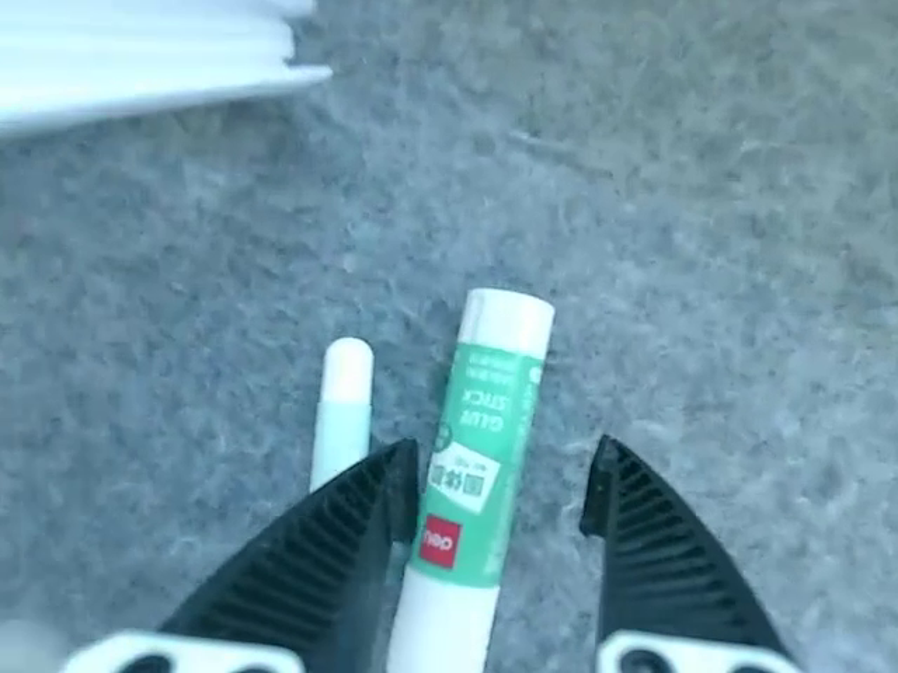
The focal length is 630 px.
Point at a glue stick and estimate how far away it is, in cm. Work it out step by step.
Pixel: (453, 574)
Endpoints: (428, 477), (516, 495)
Span in pixels = sqrt((516 - 428)**2 + (495 - 477)**2) = 90 px
Real span ~ 1.9 cm
Depth = focal length * real span / span in pixels = 630 * 1.9 / 90 = 13.3 cm
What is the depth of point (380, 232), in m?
0.154
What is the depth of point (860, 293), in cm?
14.3
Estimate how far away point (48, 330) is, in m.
0.158
